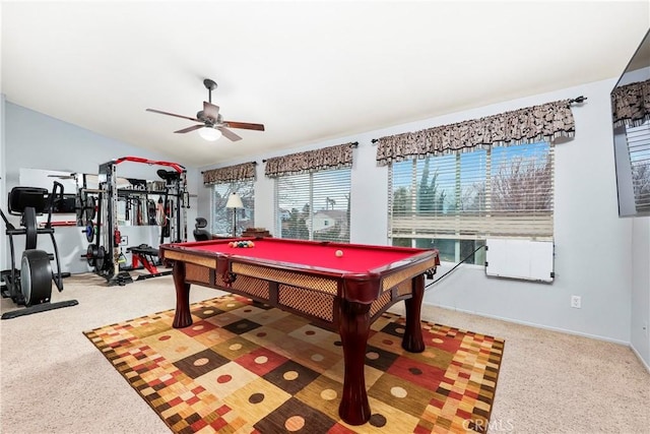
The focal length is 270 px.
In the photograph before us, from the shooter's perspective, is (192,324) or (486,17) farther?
(192,324)

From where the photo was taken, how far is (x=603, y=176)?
2523 millimetres

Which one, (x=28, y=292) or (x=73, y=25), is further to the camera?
(x=28, y=292)

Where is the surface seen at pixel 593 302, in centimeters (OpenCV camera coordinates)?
(250, 79, 255)

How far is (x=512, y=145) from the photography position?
2.96 meters

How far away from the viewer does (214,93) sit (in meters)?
3.50

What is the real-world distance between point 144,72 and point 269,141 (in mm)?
2039

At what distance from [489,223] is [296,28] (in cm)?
280

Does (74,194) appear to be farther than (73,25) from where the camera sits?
Yes

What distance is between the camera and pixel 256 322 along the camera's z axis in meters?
2.79

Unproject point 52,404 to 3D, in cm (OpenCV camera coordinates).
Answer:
(-158, 109, 159)

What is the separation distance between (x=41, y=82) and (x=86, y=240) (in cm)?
281

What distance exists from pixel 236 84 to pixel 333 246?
2252mm

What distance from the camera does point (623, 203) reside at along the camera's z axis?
2.17 metres

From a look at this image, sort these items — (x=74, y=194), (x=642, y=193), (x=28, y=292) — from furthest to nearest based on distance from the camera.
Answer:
(x=74, y=194) > (x=28, y=292) > (x=642, y=193)

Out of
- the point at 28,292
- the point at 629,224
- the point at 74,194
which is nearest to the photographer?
the point at 629,224

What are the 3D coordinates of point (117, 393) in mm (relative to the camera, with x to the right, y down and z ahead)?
(-1272, 1082, 1675)

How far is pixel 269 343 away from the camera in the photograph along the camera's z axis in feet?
7.70

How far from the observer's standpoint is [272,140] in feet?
15.8

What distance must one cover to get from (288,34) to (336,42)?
43cm

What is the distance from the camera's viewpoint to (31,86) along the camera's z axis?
3.83m

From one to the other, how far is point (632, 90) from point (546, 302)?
6.34 feet

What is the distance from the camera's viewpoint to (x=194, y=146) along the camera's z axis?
221 inches
